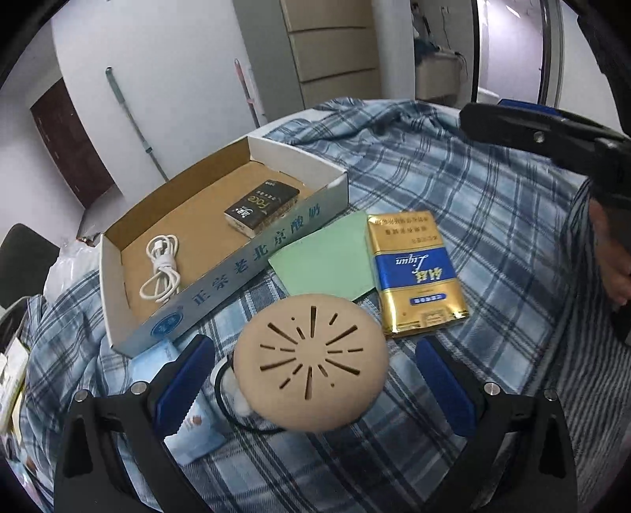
<question>Distance from camera: which is greater, the spot at pixel (152, 112) or the spot at pixel (254, 368)?</question>
<answer>the spot at pixel (152, 112)</answer>
<question>need distance the spot at pixel (455, 172) to the spot at pixel (436, 138)
(Unit: millimeters)</question>
<answer>66 mm</answer>
<question>Tell me the distance from the camera to the spot at pixel (142, 178). (Unit: millimeters)</question>
<answer>997 mm</answer>
<question>Please compute the straight-line distance between the spot at pixel (152, 112) and the spot at pixel (254, 368). (Unit: millimeters)</question>
<answer>1350 mm</answer>
<question>Could you estimate how far the spot at pixel (436, 138) is from the camera? (Unit: millimeters)</question>
<answer>269 mm</answer>
